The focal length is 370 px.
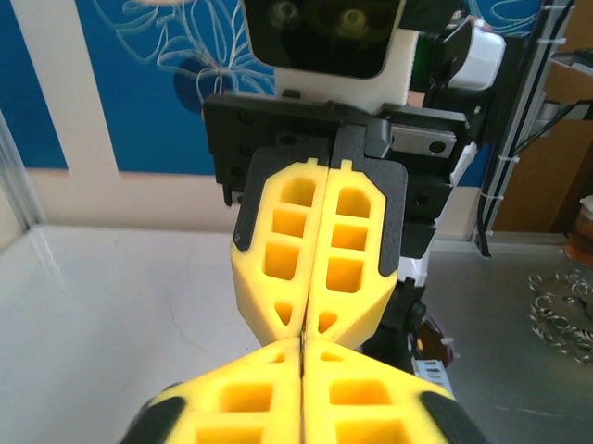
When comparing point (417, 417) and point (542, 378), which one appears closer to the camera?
point (417, 417)

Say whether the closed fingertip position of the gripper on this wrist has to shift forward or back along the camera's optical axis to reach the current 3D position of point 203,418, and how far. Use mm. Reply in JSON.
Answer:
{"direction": "back", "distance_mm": 34}

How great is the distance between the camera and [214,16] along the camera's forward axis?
61.6cm

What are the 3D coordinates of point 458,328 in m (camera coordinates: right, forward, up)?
(0.266, 0.597, -0.177)

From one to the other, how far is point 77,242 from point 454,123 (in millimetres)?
836

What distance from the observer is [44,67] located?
681 mm

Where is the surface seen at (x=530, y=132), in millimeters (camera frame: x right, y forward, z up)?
(427, 660, 163)

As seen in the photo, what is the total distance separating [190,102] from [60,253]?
413 mm

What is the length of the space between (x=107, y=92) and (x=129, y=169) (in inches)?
6.39

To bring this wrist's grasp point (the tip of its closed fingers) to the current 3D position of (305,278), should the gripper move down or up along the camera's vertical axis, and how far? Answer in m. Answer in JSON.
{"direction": "up", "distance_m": 0.018}

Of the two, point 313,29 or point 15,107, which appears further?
point 15,107

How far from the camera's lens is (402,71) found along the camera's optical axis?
129 millimetres

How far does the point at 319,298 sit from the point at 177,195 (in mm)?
758

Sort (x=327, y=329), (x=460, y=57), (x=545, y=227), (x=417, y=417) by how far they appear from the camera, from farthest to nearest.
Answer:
(x=545, y=227) > (x=460, y=57) > (x=327, y=329) > (x=417, y=417)

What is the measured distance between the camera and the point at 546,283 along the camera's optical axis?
683mm

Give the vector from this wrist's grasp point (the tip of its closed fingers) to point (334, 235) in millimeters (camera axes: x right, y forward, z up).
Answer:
(10, 20, 31)

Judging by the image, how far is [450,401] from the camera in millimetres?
63

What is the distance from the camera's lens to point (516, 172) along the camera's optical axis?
3.110ft

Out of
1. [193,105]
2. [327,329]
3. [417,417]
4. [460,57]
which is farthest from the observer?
[193,105]

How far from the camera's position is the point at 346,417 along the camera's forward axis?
0.194 ft

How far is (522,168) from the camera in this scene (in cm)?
93.4

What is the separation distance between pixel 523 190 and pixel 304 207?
1.050 metres

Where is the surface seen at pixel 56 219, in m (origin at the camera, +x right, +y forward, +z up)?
(-0.573, 0.862, 0.004)

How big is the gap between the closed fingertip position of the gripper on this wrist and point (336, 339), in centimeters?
1.1

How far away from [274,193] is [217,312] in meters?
0.546

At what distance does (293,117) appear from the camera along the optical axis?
132 mm

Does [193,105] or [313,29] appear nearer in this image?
[313,29]
